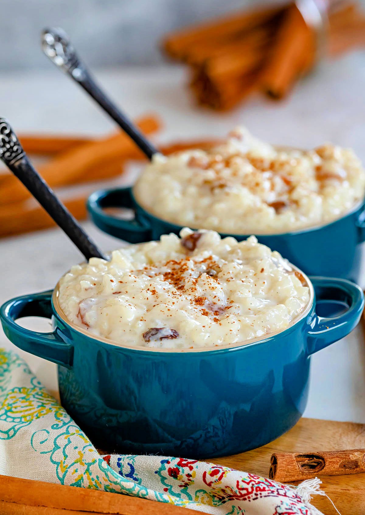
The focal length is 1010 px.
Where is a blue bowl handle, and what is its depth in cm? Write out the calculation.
Position in the image: (114, 222)
Edge pixels: (92, 193), (148, 241)
Size in pixels = sqrt((148 - 92)^2 + (241 - 193)^2) = 74 px
True size ≈ 3.7 cm
Depth = focal length * true size / size in pixels = 1010 * 3.7 / 74 = 50.5 cm
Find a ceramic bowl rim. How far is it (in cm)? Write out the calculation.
Position in the image: (189, 350)
Edge pixels: (66, 324), (307, 316)
Size in pixels = sqrt((307 - 66)^2 + (324 - 316)^2) = 241 px
True size ≈ 9.2 cm
Depth = focal length * true size / size in pixels = 1010 * 9.2 / 241 = 38.6 cm
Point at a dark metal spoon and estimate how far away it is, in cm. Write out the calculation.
Position in the image: (85, 79)
Edge pixels: (43, 30), (152, 155)
Size in pixels = sqrt((152 - 43)^2 + (155 - 30)^2) = 166 px
True size ≈ 8.4 cm
Depth = focal length * true size / size in pixels = 1010 * 8.4 / 166 = 51.1 cm
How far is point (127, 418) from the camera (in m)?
0.393
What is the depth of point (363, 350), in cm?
46.3
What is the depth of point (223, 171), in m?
0.509
